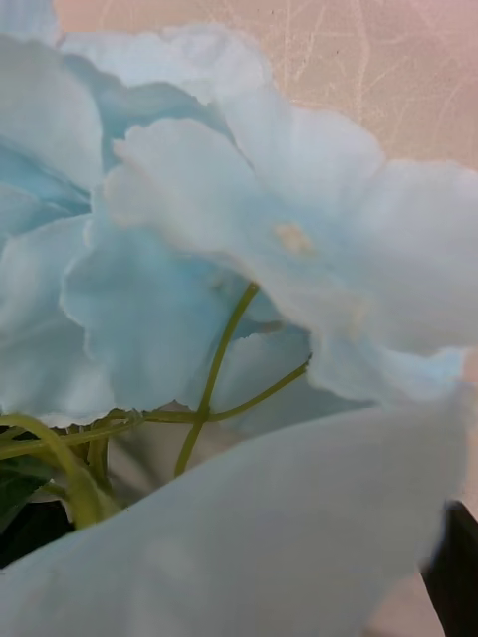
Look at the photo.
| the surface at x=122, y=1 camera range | 9.7 centimetres |
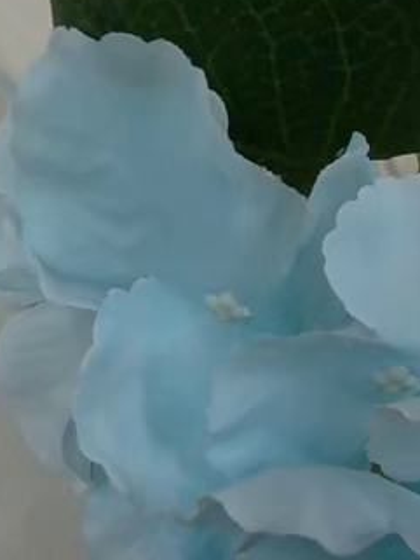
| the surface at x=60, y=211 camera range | 9.4 centimetres |
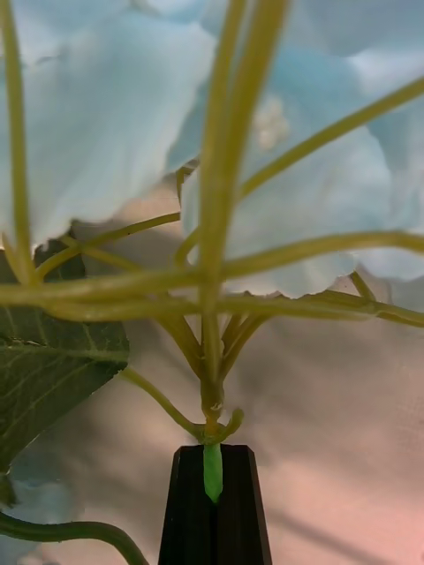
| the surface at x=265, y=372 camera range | 9.6 centimetres |
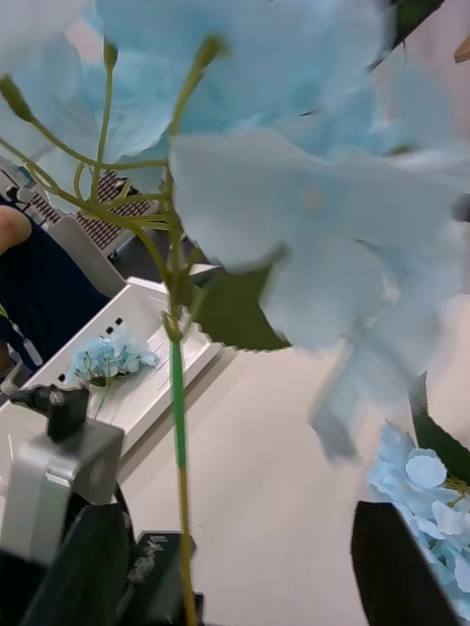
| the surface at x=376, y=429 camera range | 40.0 centimetres |
